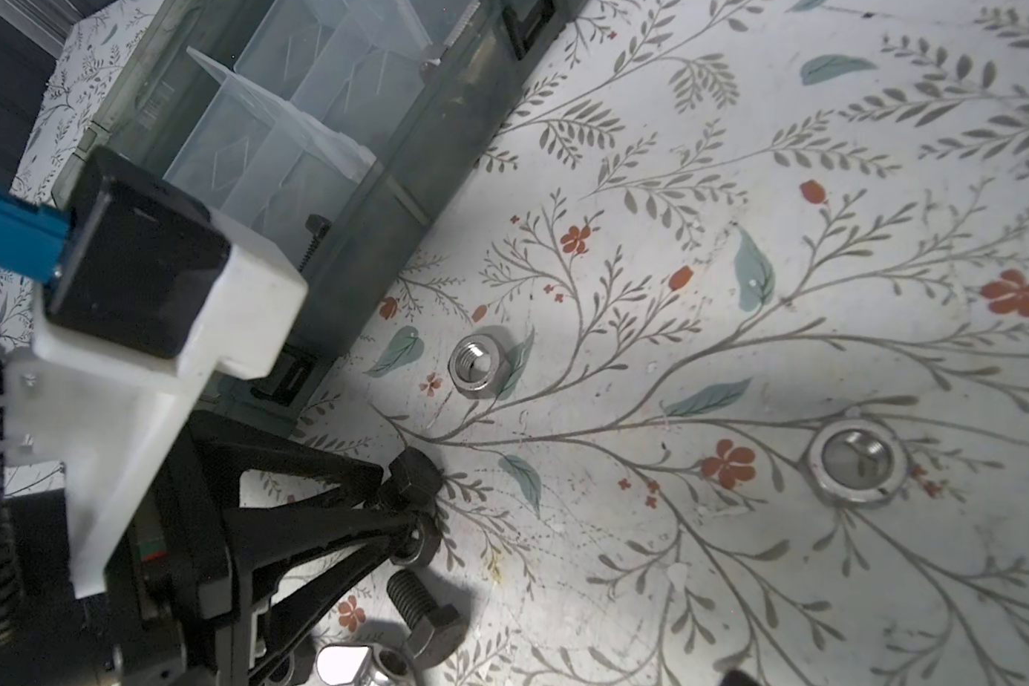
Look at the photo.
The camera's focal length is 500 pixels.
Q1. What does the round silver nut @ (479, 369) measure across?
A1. 27 millimetres

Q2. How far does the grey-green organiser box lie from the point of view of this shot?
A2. 248 millimetres

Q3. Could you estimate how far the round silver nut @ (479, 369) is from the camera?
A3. 221 millimetres

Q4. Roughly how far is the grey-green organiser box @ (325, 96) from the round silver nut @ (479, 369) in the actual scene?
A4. 151 millimetres

